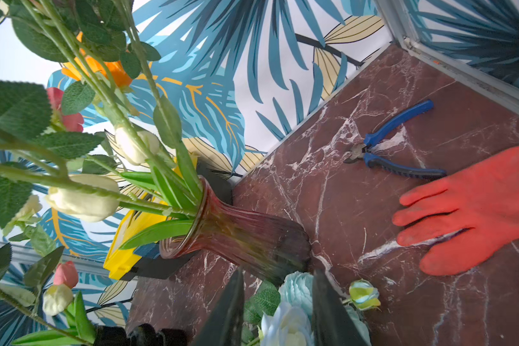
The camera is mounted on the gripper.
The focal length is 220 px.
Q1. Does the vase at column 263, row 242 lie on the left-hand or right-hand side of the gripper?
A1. Confirmed: left.

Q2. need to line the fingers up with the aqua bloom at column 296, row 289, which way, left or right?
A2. Right.

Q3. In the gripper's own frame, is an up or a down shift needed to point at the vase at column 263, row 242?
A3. For pointing at the vase at column 263, row 242, the required vertical shift in the gripper's frame is down.

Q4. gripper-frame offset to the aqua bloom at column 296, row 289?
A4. The gripper should go 1.1 inches right, 7.6 inches down and 4.9 inches forward.

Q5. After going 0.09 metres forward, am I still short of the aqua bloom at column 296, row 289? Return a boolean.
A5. true

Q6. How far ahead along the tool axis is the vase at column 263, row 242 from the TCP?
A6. 6.3 inches along the approach axis.

